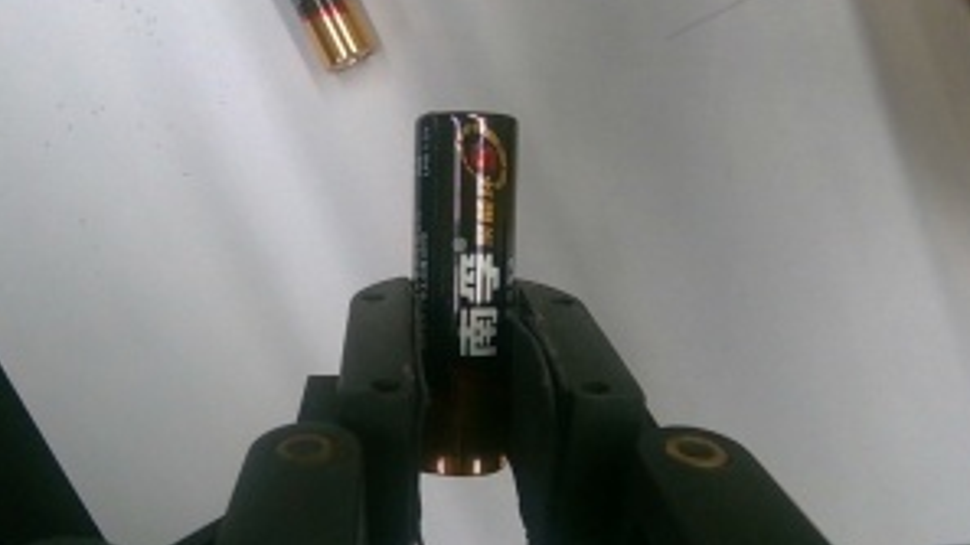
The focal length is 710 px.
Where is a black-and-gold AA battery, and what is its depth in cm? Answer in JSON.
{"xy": [465, 141], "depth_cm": 9.7}
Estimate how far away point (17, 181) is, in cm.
19.5
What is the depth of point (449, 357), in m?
0.10
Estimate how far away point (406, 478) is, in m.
0.08
